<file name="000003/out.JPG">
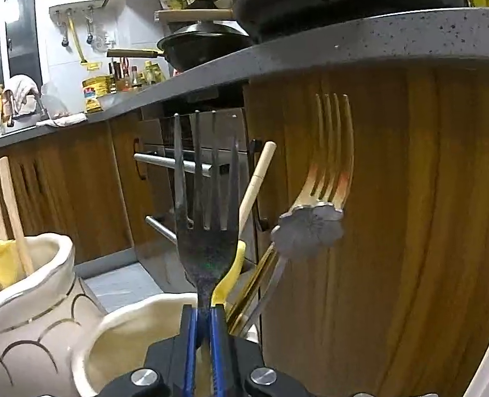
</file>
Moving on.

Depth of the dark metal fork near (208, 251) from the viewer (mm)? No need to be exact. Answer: 118 millimeters
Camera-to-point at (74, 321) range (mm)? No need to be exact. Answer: 123 millimeters
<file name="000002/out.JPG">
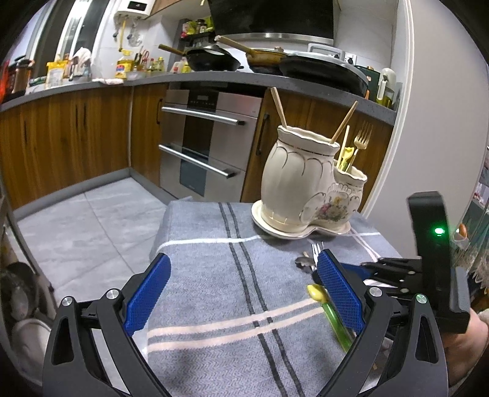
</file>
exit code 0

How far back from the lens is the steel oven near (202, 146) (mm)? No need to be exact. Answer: 807 millimeters
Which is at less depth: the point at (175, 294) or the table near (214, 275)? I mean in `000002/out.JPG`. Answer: the point at (175, 294)
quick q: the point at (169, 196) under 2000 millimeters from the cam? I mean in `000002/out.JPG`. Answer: yes
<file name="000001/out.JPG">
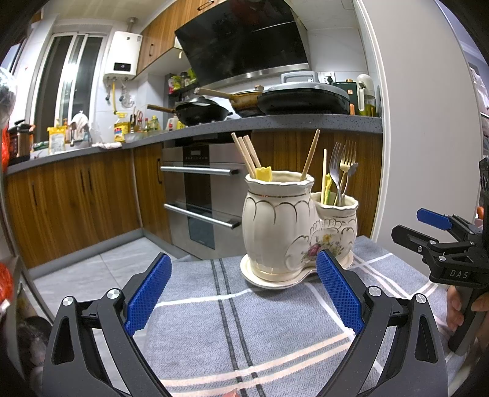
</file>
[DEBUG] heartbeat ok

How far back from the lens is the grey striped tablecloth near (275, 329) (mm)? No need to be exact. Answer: 175 millimeters
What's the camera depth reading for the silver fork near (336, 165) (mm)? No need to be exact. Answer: 283 millimeters
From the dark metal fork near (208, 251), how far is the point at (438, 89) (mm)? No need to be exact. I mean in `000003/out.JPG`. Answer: 267 millimeters
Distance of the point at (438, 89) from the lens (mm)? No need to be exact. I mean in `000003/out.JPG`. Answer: 247 millimeters
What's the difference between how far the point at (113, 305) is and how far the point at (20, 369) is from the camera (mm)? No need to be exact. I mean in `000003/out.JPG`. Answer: 1104 millimeters
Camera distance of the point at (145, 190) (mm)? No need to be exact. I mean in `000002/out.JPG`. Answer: 1234 millimeters
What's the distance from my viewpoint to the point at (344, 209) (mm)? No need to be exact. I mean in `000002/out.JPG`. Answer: 255 millimeters
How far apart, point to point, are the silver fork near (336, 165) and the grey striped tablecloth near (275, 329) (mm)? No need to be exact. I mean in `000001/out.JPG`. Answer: 261 millimeters
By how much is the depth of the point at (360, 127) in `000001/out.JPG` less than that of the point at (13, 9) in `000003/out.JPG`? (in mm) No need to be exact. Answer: 1040 millimeters
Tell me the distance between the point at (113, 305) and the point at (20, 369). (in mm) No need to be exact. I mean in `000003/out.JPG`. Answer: 1248 millimeters
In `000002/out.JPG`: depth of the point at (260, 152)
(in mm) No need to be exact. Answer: 660 millimeters
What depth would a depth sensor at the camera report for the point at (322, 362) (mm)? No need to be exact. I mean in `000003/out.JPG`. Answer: 480 millimeters
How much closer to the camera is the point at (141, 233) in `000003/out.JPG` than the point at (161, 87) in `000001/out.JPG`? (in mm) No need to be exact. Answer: 214 millimeters
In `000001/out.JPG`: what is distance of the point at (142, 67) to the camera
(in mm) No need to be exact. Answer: 1263 millimeters
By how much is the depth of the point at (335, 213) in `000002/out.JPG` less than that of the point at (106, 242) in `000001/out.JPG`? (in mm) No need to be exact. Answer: 878 millimeters
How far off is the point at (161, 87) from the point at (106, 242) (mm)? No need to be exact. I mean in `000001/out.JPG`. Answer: 1558 millimeters
